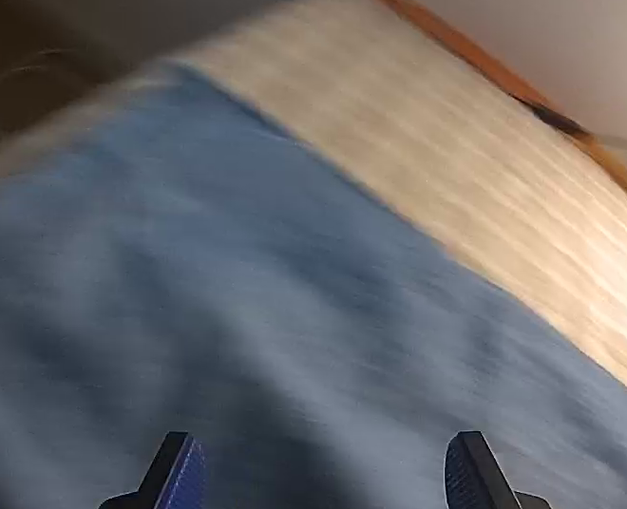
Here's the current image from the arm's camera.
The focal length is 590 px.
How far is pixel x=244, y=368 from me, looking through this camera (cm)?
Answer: About 17.3 cm.
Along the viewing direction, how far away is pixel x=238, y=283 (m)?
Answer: About 0.201 m.
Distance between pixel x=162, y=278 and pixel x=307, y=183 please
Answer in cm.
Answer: About 10.0 cm.
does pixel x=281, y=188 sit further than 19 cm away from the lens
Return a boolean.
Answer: True
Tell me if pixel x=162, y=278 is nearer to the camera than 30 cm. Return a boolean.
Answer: True
